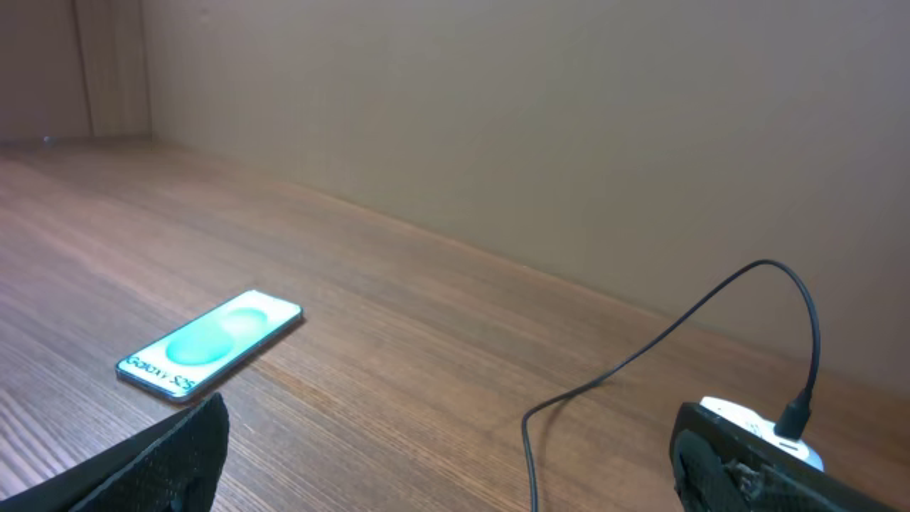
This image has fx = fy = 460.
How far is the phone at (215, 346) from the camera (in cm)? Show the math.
Physical size ≈ 14.5 cm
Edge pixels: (141, 388), (292, 303)
Size in the image = √((292 - 141)² + (388 - 303)²) = 173 px
Depth = focal length × physical size / size in the image = 460 × 14.5 / 173 = 38.6 cm
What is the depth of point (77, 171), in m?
0.697
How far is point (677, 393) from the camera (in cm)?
43.8
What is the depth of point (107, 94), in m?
0.859
